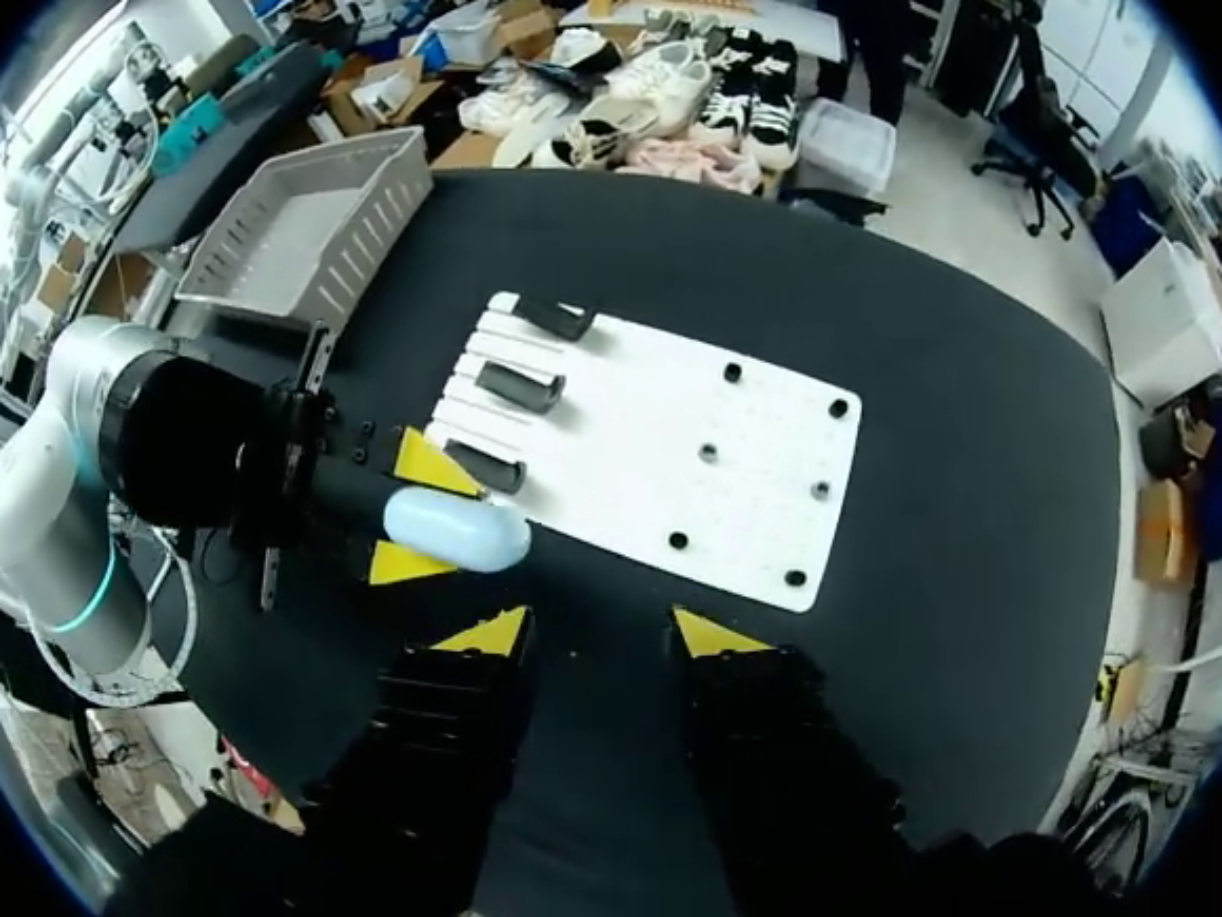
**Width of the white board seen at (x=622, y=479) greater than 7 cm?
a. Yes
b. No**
a

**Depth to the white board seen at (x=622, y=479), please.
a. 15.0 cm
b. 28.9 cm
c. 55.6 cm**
b

